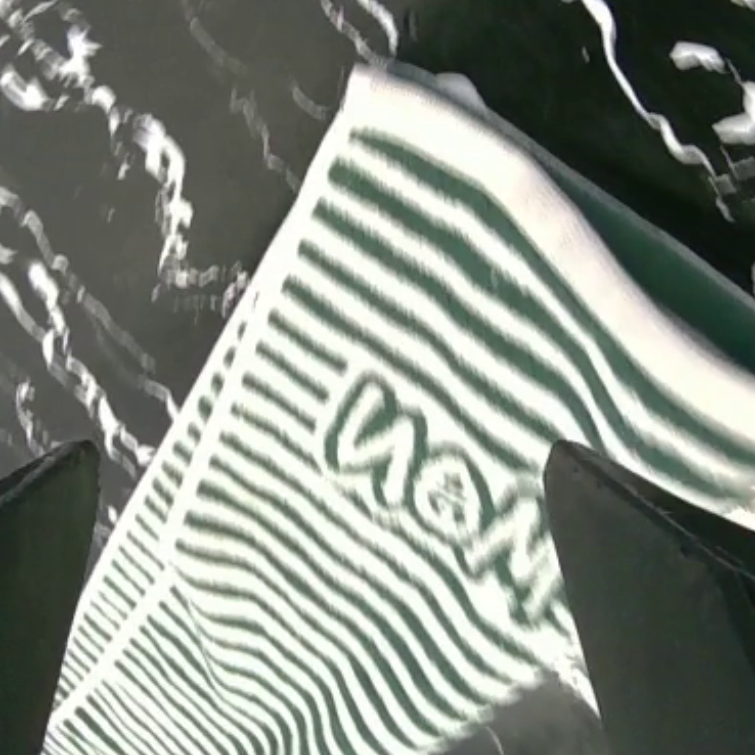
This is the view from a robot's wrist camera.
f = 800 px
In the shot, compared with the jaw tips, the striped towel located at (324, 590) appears lower.
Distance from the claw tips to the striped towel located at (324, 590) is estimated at 23 cm.
